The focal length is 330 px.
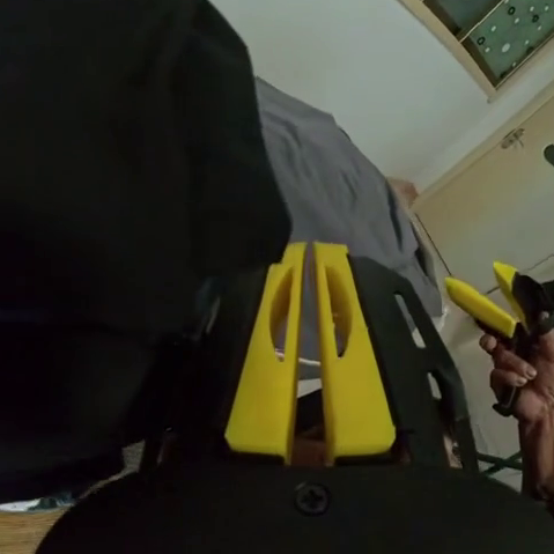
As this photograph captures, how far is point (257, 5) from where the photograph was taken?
1.21m

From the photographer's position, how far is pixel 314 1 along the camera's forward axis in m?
1.23

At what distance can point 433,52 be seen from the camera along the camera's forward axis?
1587 millimetres

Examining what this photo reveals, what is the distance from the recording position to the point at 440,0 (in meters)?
1.31

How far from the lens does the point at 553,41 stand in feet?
4.82

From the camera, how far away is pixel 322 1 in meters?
1.24

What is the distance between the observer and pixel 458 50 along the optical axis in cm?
159.6

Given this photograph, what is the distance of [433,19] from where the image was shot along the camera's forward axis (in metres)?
1.39
